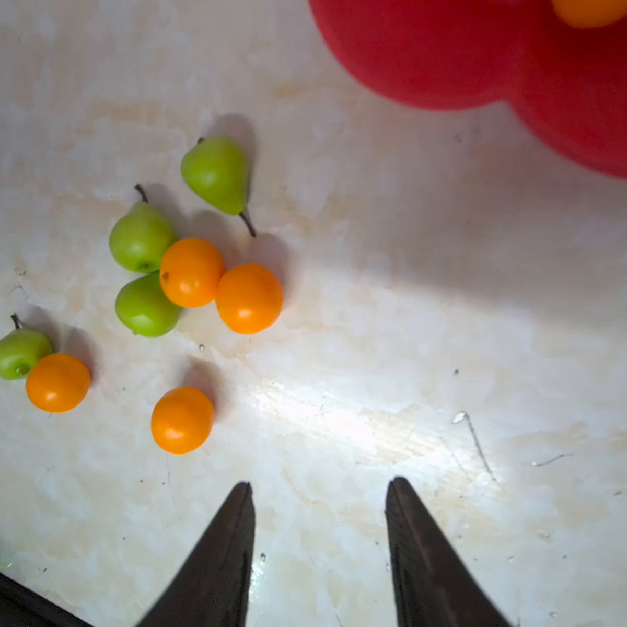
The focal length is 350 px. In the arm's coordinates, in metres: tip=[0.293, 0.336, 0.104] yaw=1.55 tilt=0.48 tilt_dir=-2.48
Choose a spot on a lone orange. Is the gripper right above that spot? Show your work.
Lone orange: at (182, 419)
Where the gripper would land: (372, 385)
Offset right in the picture ~ -0.095 m
Offset up in the picture ~ -0.018 m
Picture right, in the arm's axes = (cos(yaw), sin(yaw)) = (cos(1.55), sin(1.55)) = (0.021, 1.000)
Picture up, in the arm's axes = (-sin(yaw), cos(yaw)) = (-1.000, 0.021)
Move = offset right * picture right + offset up * picture up = -0.095 * (0.021, 1.000) + (-0.018) * (-1.000, 0.021) = (0.016, -0.095) m
Target = tip + move = (0.293, 0.336) + (0.016, -0.095) = (0.309, 0.241) m
Distance to move = sqrt(0.016**2 + (-0.095)**2) = 0.096 m
Lined up (within 0.02 m)? 0.096 >= 0.02, so no
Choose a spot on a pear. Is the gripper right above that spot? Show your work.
Pear: at (20, 353)
Where the gripper would land: (372, 385)
Offset right in the picture ~ -0.211 m
Offset up in the picture ~ 0.007 m
Picture right, in the arm's axes = (cos(yaw), sin(yaw)) = (cos(1.55), sin(1.55)) = (0.021, 1.000)
Picture up, in the arm's axes = (-sin(yaw), cos(yaw)) = (-1.000, 0.021)
Move = offset right * picture right + offset up * picture up = -0.211 * (0.021, 1.000) + 0.007 * (-1.000, 0.021) = (-0.011, -0.211) m
Target = tip + move = (0.293, 0.336) + (-0.011, -0.211) = (0.282, 0.125) m
Distance to move = sqrt((-0.011)**2 + (-0.211)**2) = 0.211 m
Lined up (within 0.02 m)? 0.211 >= 0.02, so no
